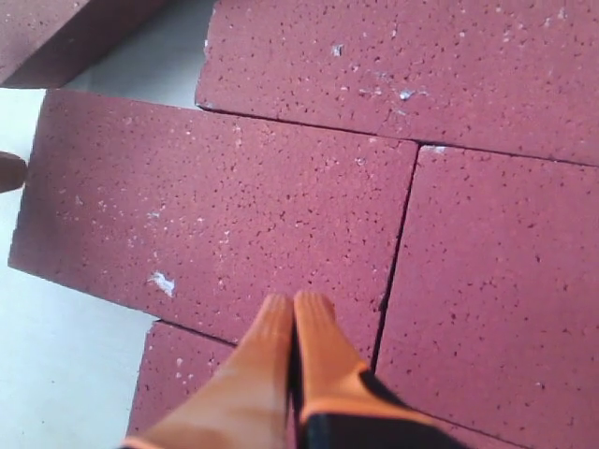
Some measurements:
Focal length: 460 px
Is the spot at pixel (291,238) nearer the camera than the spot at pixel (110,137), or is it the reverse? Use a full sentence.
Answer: Out of the spot at pixel (291,238) and the spot at pixel (110,137), closest to the camera is the spot at pixel (291,238).
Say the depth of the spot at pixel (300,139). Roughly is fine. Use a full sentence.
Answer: The camera depth at the spot at pixel (300,139) is 236 mm.
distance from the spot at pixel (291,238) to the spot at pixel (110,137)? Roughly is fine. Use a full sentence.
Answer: Measured in 3D, the distance from the spot at pixel (291,238) to the spot at pixel (110,137) is 131 mm.
